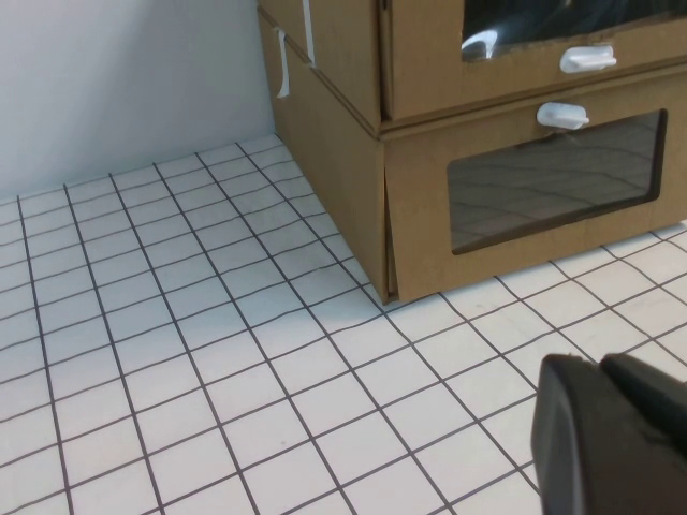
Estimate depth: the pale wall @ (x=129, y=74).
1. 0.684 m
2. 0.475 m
1
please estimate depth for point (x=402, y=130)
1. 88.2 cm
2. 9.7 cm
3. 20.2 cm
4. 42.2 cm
4
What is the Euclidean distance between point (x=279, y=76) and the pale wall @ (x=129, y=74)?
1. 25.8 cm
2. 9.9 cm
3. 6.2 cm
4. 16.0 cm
4
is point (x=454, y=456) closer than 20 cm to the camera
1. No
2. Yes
1
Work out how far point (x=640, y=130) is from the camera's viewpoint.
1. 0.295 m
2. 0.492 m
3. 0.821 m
2
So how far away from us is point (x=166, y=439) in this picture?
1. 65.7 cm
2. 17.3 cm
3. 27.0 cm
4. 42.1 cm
4
